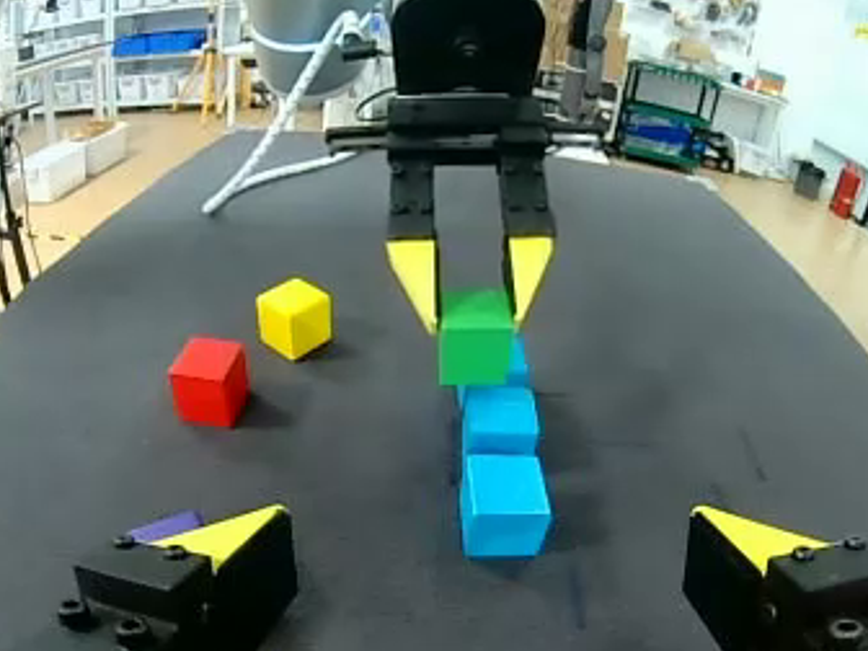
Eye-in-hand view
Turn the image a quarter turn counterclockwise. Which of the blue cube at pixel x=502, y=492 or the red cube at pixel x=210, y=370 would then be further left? the red cube
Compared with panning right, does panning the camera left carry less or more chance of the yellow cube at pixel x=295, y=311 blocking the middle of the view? more
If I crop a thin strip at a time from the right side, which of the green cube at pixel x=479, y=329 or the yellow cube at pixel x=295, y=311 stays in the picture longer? the yellow cube
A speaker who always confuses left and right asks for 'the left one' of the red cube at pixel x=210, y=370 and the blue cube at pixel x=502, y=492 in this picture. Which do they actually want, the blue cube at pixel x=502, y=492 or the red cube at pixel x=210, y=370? the blue cube
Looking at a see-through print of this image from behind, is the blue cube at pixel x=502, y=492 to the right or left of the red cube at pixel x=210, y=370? left
